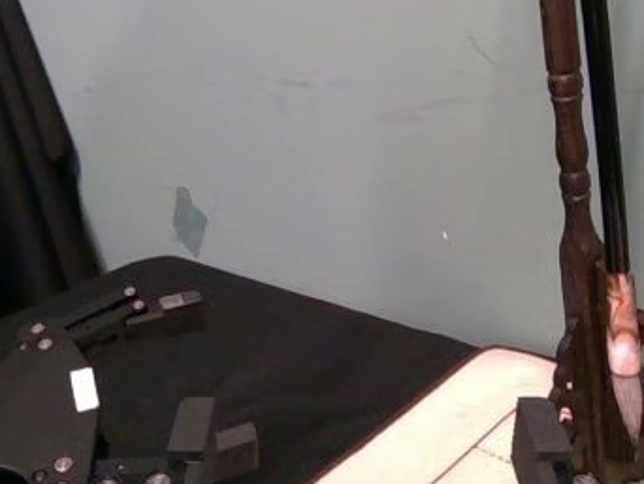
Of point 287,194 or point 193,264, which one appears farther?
point 193,264

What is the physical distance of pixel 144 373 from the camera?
1.843 ft

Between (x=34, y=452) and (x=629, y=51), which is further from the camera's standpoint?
(x=629, y=51)

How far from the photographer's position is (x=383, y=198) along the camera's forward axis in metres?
0.518

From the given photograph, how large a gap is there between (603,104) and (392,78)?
0.233m

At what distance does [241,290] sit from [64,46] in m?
0.337

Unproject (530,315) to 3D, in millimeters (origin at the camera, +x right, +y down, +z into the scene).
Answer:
(129, 45, 462)

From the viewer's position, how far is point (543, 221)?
42.9 centimetres

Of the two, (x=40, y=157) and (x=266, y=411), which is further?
(x=40, y=157)

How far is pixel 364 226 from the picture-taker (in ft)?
1.780

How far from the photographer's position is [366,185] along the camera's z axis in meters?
0.524

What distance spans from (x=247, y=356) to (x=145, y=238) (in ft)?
0.971

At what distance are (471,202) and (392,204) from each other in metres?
0.068

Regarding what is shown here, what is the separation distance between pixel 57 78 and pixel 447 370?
1.845ft

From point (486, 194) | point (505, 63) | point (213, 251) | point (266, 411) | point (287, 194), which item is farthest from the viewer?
point (213, 251)

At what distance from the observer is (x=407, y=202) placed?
501 mm

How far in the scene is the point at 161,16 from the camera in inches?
24.48

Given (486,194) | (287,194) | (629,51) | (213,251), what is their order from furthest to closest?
1. (213,251)
2. (287,194)
3. (486,194)
4. (629,51)

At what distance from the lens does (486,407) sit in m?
0.433

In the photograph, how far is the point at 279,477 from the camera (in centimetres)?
41.9

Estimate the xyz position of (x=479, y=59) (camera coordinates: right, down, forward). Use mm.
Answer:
(90, -105, 417)

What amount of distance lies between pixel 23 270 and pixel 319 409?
50.8cm

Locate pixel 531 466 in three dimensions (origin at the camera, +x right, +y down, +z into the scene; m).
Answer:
(0.042, 0.045, 0.151)
